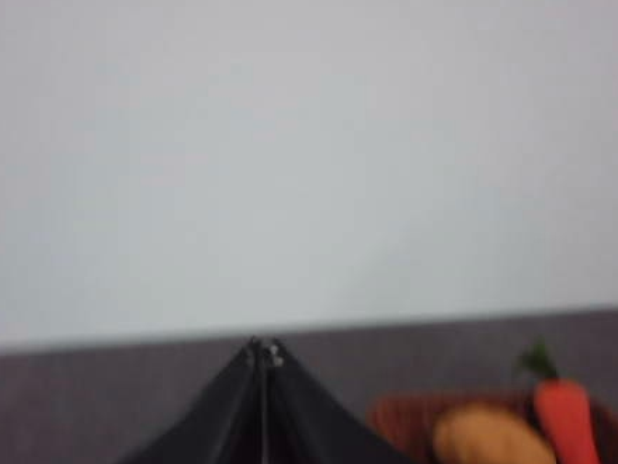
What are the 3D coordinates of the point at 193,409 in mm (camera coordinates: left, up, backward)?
(18, -28, -99)

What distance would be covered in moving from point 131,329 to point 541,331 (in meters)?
0.532

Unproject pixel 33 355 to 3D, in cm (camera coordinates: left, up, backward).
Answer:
(35.2, -15.7, -79.4)

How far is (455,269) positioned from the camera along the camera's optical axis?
87.3 centimetres

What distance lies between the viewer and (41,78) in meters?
0.729

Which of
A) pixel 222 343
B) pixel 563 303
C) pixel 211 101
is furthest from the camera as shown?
pixel 563 303

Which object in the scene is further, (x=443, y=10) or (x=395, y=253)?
(x=395, y=253)

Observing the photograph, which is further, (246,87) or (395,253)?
(395,253)

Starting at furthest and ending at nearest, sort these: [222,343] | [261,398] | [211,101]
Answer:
[222,343], [211,101], [261,398]

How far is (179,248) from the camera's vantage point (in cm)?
80.2

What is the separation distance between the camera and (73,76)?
0.734 m

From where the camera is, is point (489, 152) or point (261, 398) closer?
point (261, 398)

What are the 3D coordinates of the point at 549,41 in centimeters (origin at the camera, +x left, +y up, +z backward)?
(-29.5, 23.5, -81.4)

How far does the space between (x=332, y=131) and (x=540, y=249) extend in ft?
1.083

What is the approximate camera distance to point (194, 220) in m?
0.796

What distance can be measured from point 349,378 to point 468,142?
1.105 ft

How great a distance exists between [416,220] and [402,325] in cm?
14.6

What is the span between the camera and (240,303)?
2.732 ft

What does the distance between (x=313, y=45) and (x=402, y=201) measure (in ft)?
0.744

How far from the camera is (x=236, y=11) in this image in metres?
0.746

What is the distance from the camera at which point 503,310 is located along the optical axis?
902 mm

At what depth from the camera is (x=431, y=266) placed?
86.6 cm

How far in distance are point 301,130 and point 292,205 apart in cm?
9.6
